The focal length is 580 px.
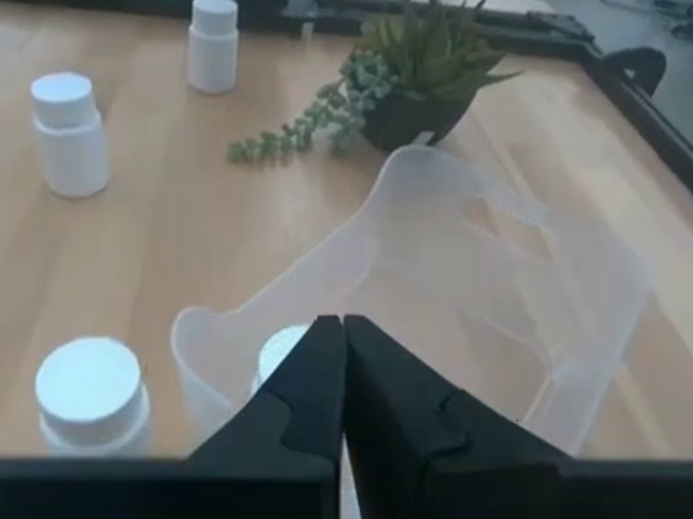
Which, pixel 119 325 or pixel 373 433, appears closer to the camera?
pixel 373 433

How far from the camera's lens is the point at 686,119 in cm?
285.1

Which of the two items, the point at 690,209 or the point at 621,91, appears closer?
the point at 690,209

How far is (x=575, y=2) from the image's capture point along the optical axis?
351.8 cm

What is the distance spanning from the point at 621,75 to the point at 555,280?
0.346 metres

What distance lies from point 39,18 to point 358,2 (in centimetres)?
32.8

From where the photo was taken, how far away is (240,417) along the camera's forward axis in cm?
6.7

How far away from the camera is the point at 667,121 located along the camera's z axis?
55.3 cm

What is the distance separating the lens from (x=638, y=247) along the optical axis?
436 millimetres

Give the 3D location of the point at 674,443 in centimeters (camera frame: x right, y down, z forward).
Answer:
(16.7, 9.5, 31.3)

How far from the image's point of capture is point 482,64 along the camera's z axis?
0.410 meters

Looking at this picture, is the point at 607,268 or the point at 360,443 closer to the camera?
the point at 360,443

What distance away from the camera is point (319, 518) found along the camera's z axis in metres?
0.034

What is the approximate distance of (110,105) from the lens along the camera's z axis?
17.54 inches

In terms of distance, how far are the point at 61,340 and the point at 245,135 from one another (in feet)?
0.744

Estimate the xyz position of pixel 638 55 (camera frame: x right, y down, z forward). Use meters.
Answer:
(0.304, -0.214, 0.634)

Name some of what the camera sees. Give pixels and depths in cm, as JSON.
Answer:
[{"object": "basket", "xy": [500, 294], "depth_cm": 37.1}]

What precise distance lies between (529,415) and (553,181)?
0.235 meters
